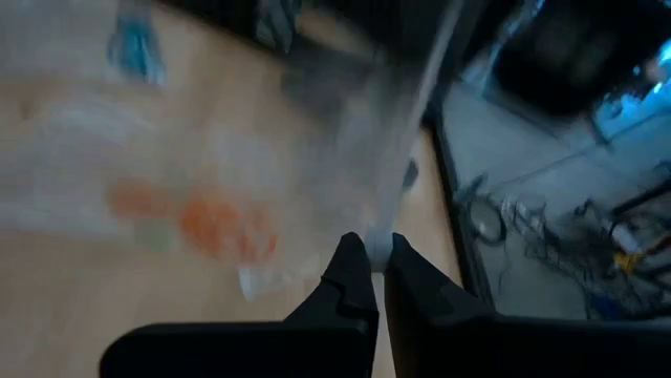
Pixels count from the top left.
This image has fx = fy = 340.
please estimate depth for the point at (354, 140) About 47.8cm from the camera.
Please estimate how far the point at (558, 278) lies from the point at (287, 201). The distance is about 204.0cm.
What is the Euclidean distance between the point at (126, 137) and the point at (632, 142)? About 522.9cm.
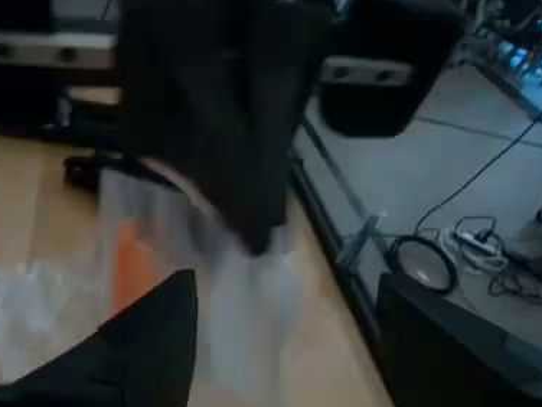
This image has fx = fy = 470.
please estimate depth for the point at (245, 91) About 14.5cm from the camera.
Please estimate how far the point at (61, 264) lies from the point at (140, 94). The distance is about 27.9cm.
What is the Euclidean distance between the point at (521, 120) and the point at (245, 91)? About 438.3cm.
